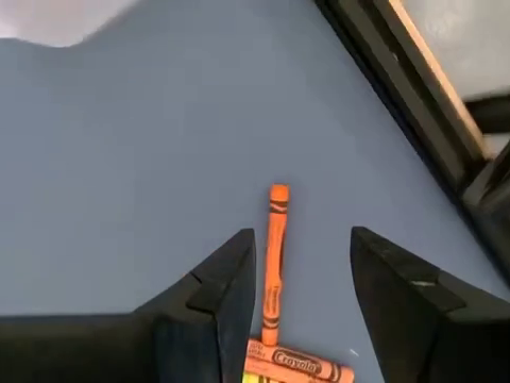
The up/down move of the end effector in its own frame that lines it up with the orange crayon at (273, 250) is 0.034 m down.
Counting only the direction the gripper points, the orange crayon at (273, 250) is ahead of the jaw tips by 0.054 m.
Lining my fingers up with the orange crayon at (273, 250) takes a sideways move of 0.008 m left.
